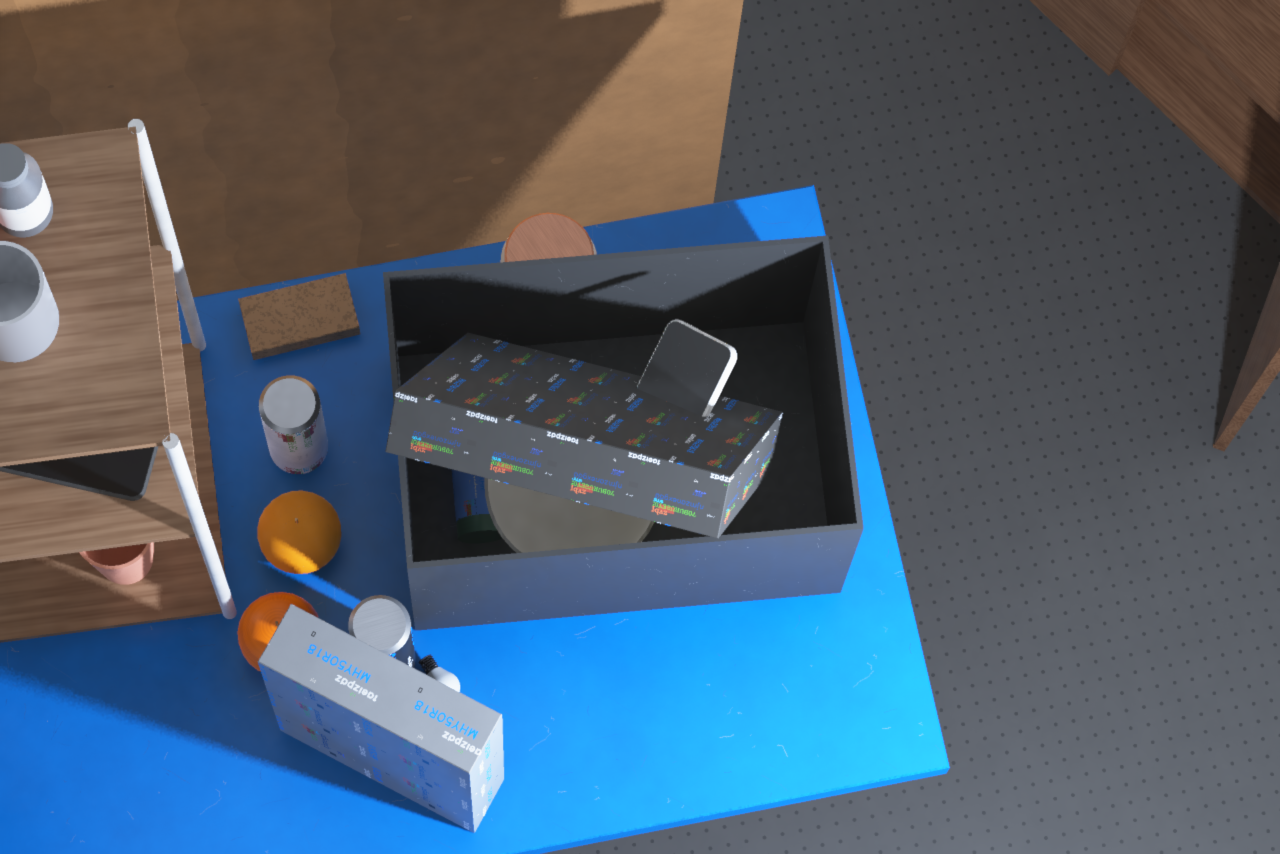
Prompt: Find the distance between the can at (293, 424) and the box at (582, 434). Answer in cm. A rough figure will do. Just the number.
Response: 31

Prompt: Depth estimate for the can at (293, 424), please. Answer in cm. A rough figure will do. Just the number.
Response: 297

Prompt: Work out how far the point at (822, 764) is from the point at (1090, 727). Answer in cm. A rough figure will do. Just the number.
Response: 94

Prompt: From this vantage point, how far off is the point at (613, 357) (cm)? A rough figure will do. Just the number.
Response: 313

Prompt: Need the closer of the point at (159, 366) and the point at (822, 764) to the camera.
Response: point at (159, 366)

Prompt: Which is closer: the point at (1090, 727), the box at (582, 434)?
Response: box at (582, 434)

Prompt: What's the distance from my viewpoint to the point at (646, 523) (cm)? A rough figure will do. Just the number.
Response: 301

